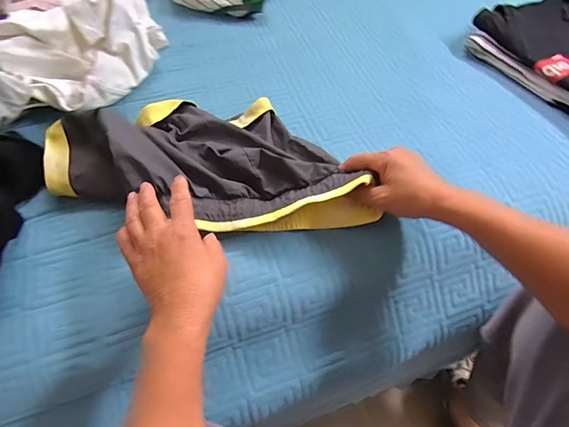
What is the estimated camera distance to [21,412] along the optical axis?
39.2 centimetres

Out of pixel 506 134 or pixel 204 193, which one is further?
pixel 506 134

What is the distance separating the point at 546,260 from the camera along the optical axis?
0.348 metres

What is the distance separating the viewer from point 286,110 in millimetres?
617

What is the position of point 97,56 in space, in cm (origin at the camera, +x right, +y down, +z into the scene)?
(-28.2, -23.7, 56.7)

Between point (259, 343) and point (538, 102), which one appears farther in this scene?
point (538, 102)

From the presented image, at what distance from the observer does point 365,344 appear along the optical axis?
475 millimetres

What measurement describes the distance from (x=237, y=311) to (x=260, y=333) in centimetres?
4.2

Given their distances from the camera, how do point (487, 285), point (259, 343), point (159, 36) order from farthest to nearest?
point (159, 36) → point (487, 285) → point (259, 343)

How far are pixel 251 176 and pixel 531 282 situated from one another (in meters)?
0.322

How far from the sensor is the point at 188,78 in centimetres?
66.3

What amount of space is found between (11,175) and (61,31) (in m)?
0.257

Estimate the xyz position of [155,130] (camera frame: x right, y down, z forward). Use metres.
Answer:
(-0.168, -0.108, 0.491)

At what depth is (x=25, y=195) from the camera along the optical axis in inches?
19.51

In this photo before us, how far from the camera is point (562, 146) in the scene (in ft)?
1.869

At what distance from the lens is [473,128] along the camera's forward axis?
0.594m

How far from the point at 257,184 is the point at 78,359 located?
0.273 metres

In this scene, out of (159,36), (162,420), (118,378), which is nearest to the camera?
(162,420)

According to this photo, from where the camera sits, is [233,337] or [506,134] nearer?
[233,337]

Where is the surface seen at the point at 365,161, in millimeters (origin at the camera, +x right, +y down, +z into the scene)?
(96, -61, 443)

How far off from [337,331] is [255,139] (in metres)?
0.276

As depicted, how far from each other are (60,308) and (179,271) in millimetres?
172

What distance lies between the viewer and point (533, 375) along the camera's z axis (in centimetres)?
42.5
